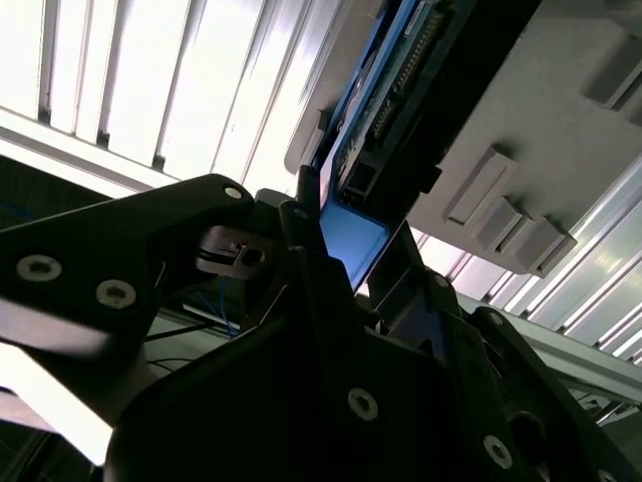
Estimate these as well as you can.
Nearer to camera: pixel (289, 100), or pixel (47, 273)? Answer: Pixel (47, 273)
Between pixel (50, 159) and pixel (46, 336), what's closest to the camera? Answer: Pixel (46, 336)
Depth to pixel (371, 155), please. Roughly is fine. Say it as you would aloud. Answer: One hundred twelve millimetres
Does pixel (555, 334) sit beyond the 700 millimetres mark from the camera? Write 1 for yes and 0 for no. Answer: 0
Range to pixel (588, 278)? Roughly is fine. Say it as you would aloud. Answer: Three hundred twelve millimetres
